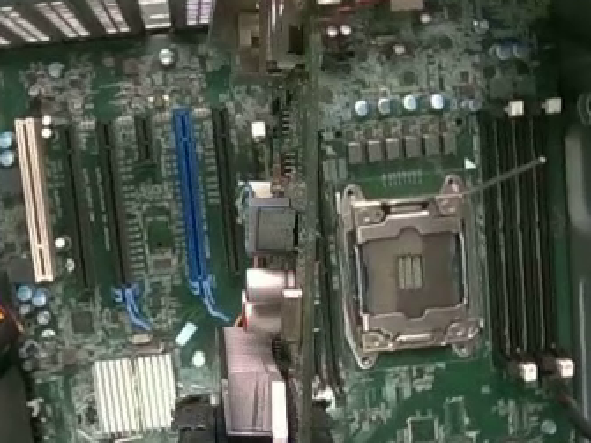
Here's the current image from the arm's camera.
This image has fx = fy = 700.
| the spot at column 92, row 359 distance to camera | 37.2 centimetres |
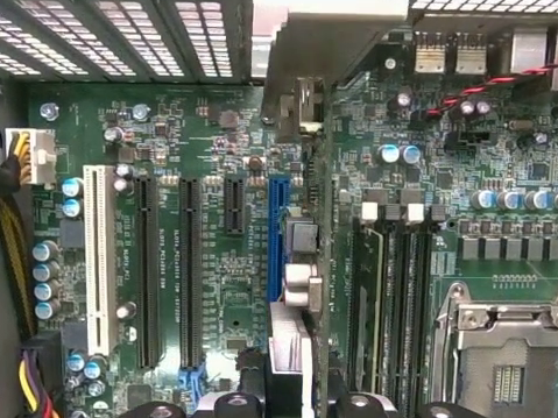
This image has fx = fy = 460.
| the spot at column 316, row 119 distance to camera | 12.4 centimetres |
